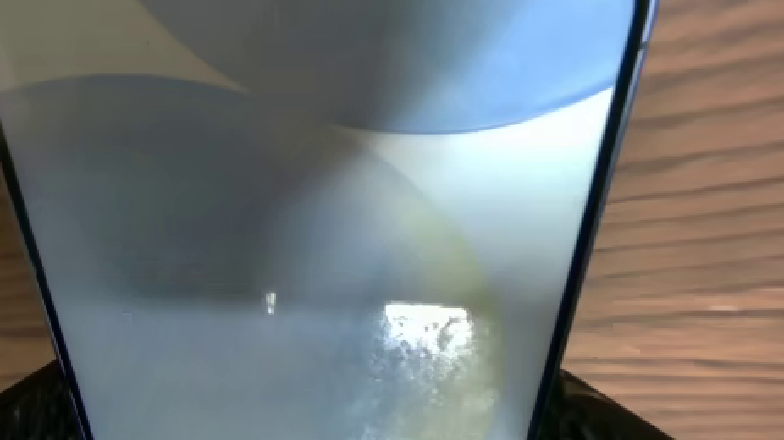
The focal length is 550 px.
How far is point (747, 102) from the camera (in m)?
0.089
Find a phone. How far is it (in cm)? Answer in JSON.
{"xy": [305, 102], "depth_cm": 6.3}
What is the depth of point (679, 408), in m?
0.125
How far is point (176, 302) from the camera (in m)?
0.076
